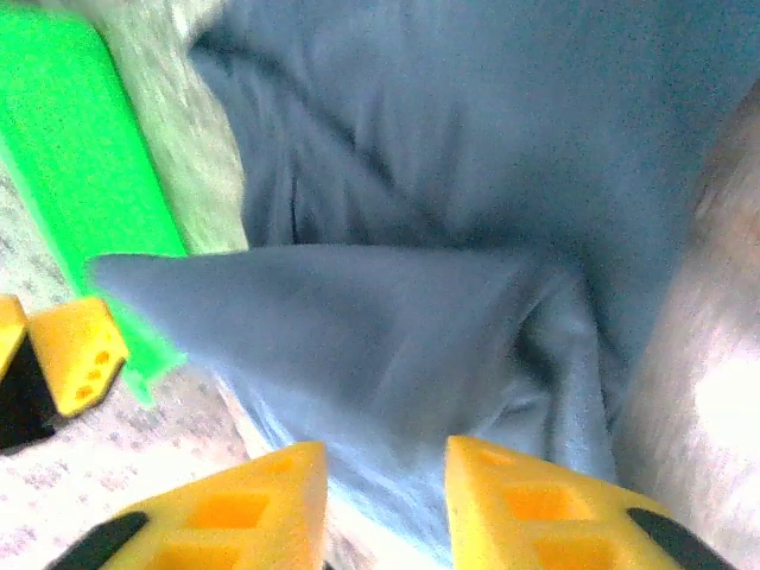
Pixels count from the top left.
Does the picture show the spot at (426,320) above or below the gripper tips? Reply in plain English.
The spot at (426,320) appears above the gripper tips in the picture.
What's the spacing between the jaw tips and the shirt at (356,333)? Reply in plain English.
The shirt at (356,333) sits 47 mm from the gripper's fingertips.
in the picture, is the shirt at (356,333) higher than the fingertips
Yes.
